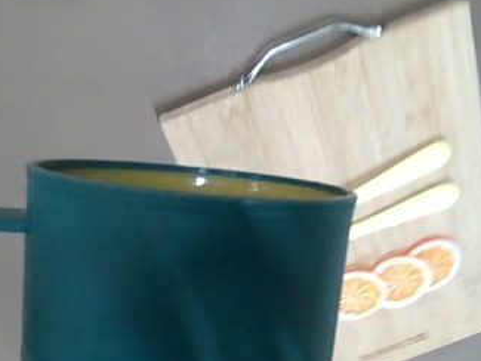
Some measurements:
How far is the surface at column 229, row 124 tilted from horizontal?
roughly 0°
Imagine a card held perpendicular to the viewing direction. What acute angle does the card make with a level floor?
roughly 28°
